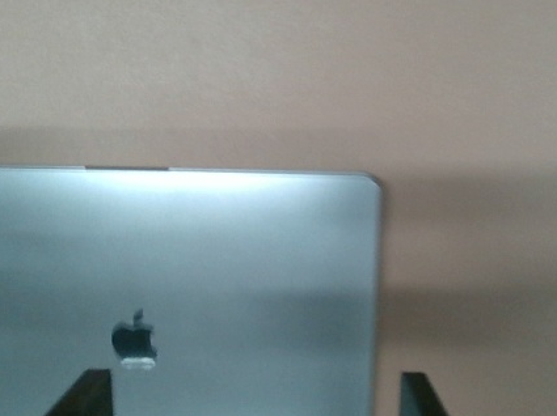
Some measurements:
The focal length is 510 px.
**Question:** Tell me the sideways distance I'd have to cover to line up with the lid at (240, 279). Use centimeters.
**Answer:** Looks like 2.1cm left.

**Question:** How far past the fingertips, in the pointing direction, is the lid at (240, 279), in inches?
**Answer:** About 6.0in.

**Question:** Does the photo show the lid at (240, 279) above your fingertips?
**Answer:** Yes.

